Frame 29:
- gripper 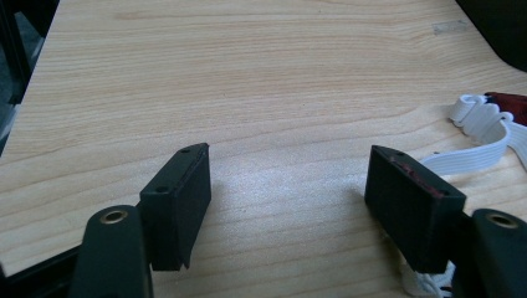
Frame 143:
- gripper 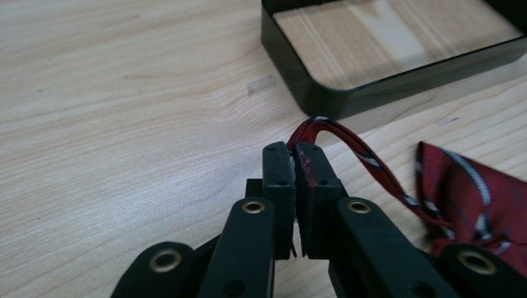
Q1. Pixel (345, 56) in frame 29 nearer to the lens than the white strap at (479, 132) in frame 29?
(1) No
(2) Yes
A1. 1

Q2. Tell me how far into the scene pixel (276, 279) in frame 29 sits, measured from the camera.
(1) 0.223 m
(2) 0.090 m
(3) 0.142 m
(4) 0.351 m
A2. 2

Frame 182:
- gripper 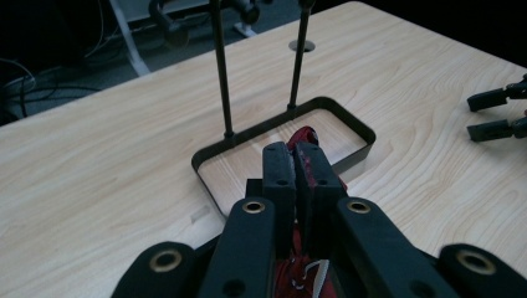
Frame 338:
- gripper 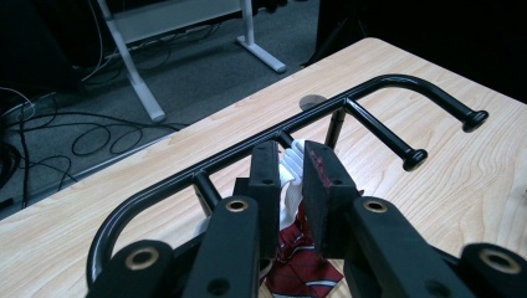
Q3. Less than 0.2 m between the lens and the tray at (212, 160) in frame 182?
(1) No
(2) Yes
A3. 1

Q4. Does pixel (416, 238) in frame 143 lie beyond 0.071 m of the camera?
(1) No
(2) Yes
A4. 2

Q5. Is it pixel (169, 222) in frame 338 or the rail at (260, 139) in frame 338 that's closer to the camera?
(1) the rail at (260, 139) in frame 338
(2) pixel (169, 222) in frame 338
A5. 1

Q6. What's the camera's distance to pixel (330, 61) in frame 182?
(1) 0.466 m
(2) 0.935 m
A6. 1

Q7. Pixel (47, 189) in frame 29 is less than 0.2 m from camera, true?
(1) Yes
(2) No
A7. 1

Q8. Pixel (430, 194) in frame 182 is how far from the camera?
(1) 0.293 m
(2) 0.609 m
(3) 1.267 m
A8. 1

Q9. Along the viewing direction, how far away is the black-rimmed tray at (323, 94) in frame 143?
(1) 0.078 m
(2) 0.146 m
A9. 2

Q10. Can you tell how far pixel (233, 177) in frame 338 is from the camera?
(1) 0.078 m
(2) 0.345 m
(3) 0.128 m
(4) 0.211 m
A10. 2

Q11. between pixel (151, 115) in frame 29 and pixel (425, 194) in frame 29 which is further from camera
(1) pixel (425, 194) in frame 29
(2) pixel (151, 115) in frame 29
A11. 2

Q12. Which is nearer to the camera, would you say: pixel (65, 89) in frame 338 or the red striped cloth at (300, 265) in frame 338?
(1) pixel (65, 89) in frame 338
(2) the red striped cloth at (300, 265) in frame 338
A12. 2

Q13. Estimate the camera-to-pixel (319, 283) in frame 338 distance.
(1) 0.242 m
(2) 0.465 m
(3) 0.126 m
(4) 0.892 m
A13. 1

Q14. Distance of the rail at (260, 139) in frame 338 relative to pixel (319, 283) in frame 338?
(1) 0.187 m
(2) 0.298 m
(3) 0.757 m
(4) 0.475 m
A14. 1

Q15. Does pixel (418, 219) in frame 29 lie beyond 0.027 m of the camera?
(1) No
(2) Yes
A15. 2

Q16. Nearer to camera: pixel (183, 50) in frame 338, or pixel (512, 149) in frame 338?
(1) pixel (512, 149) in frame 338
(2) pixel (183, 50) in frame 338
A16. 1

